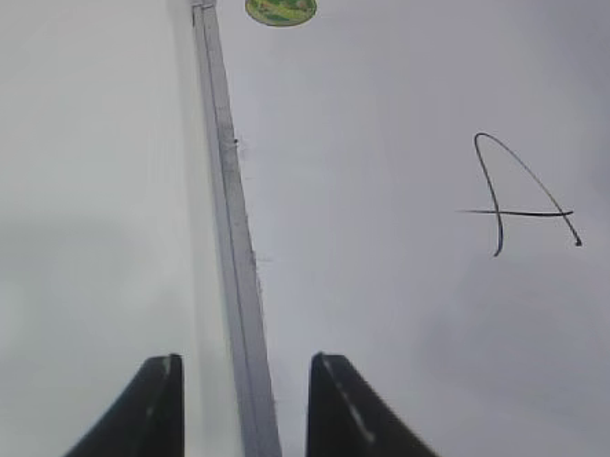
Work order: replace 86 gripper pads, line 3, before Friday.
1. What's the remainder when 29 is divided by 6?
The remainder is 5.
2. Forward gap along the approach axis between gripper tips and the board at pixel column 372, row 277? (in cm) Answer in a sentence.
That'd be 22.8 centimetres.
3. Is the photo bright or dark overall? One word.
Bright
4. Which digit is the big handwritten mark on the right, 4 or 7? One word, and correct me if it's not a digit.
Letter
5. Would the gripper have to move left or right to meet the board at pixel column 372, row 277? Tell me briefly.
Hmm, right.
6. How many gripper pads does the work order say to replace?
86 gripper pads
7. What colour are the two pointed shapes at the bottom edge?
They are black.
